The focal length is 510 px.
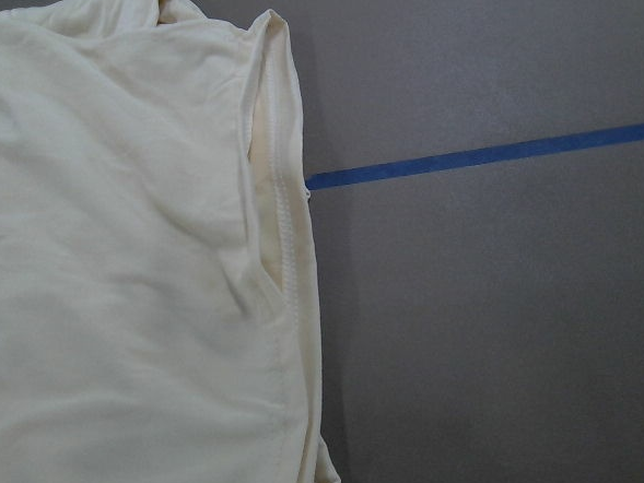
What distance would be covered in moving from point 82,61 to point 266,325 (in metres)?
0.23

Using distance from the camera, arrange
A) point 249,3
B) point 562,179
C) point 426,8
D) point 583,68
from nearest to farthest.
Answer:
point 562,179 < point 583,68 < point 426,8 < point 249,3

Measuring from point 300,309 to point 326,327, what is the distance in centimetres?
1.7

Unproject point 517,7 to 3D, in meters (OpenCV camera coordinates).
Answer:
(0.124, -0.149, 0.320)

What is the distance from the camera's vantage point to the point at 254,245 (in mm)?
282

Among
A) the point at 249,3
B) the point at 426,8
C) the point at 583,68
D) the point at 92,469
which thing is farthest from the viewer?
the point at 249,3

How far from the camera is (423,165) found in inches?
11.32

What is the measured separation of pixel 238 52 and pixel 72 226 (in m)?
0.15

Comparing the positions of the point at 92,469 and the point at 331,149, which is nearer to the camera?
the point at 92,469

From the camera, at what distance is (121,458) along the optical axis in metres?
0.24

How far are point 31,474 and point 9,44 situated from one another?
28.9 centimetres

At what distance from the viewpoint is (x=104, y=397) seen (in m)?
0.25

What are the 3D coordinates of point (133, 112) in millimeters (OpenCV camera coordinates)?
(-121, -83, 326)

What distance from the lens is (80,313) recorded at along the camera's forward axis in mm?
267

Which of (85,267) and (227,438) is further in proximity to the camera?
(85,267)

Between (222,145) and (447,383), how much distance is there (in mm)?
190

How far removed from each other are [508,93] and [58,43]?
0.30 meters

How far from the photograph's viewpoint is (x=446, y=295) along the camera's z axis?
25.7 centimetres

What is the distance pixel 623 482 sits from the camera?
0.21m

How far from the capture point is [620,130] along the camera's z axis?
0.904ft

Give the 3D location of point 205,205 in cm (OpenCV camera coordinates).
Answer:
(-6.7, -2.0, 29.0)

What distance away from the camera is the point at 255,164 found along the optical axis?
30.3 centimetres

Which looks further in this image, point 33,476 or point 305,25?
point 305,25
